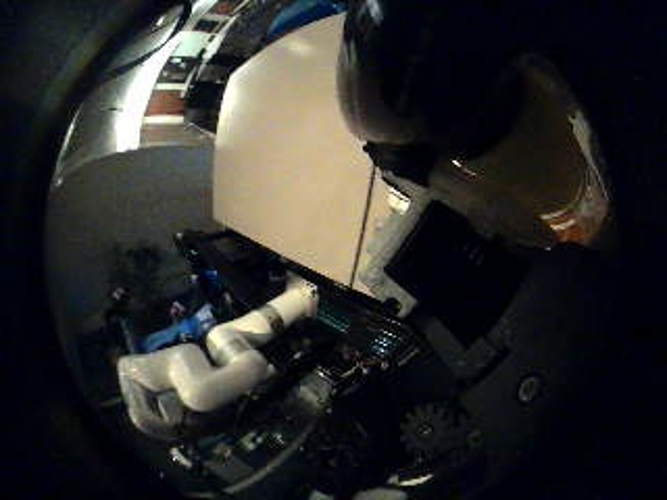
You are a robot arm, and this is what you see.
> The point at x=259, y=215 from the point at x=192, y=180, distance in cm?
167.7 centimetres
> How much extra depth does the point at x=249, y=294 have over the point at x=338, y=273 in cm?
15.8 centimetres
> How far off is the point at x=284, y=115 from whoever took this picture in cm?
34.7 centimetres
> Please tell me the depth of the point at x=361, y=190 as seen from the camera. [cm]
28.7 centimetres
